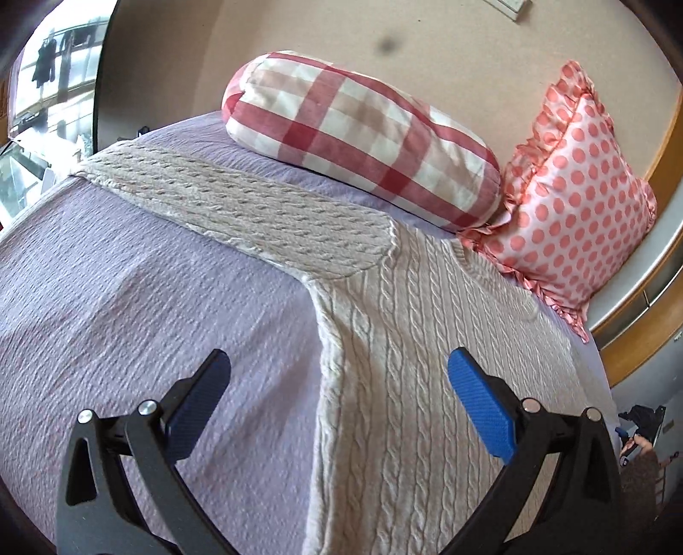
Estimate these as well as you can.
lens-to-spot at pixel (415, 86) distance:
35.6 cm
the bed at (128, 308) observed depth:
13.7 cm
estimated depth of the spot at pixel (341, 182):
36.6 cm
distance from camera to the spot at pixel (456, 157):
32.5 cm
